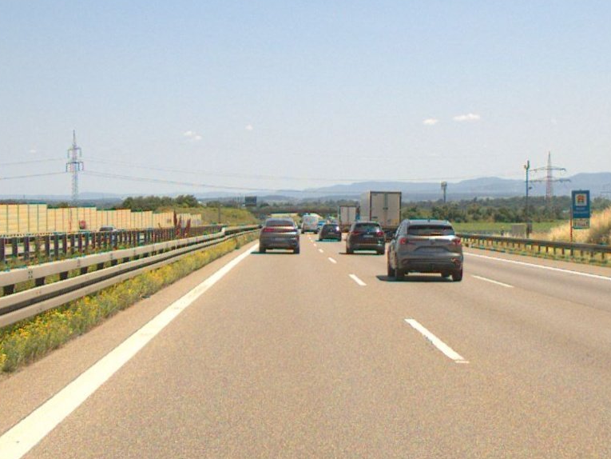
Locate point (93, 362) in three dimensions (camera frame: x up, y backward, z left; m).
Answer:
(-1.35, -13.69, 2.26)

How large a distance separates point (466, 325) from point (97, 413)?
9.77m

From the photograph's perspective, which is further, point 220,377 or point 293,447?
point 220,377

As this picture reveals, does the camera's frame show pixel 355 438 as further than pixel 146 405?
No

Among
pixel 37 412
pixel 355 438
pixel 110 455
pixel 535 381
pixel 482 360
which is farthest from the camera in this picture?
pixel 482 360

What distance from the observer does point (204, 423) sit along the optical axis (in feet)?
31.9

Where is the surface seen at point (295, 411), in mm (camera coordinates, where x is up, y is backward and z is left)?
(-1395, -10404, 83)

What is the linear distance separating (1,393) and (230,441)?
121 inches

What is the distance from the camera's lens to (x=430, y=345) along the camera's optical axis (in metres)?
16.0

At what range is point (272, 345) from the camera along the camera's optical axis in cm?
1584

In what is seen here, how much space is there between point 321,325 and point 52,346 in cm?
485

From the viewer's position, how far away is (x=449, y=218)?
111 ft

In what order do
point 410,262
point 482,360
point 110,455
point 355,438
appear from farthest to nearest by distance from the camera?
point 410,262 → point 482,360 → point 355,438 → point 110,455

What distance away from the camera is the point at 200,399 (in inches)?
433

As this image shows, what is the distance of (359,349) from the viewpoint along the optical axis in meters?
15.4

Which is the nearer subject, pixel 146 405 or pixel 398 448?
pixel 398 448

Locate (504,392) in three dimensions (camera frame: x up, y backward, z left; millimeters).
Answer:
(-1405, -11727, -1806)

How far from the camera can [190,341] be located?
16.2 metres

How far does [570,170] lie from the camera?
2366 inches

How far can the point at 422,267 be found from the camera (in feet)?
110

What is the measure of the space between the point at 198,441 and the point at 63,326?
281 inches

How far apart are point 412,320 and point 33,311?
22.3 ft

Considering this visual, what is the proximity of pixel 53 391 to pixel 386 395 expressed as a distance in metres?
2.93
